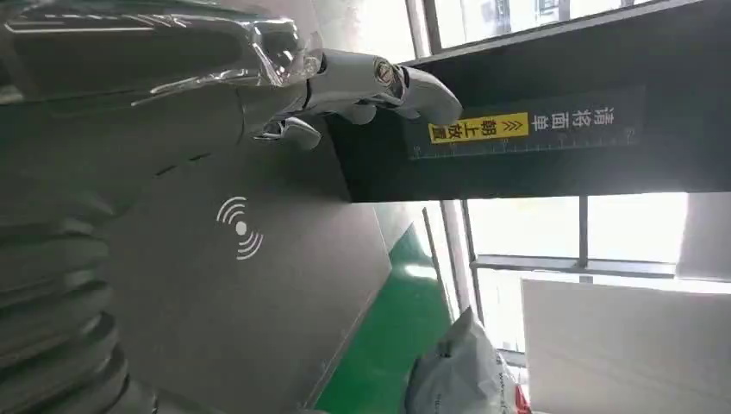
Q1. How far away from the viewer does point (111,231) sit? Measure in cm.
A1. 22.8 centimetres

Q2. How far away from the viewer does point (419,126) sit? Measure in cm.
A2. 38.5 centimetres

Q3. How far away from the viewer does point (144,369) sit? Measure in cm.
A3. 24.6 centimetres

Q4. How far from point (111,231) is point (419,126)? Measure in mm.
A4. 282 millimetres

